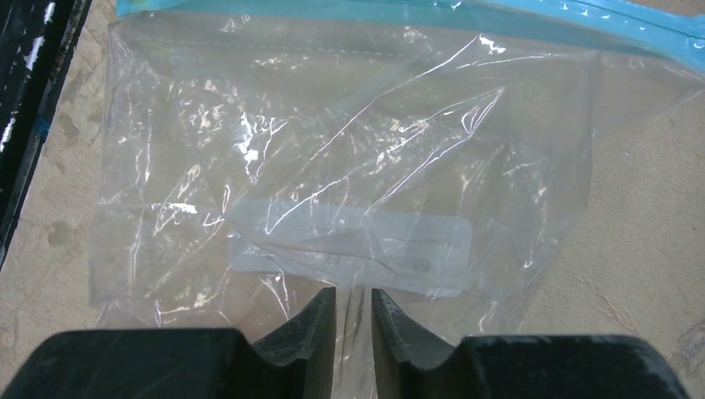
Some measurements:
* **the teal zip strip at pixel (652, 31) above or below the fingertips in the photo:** above
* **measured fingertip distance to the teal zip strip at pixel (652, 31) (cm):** 20.1
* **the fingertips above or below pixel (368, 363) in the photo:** above
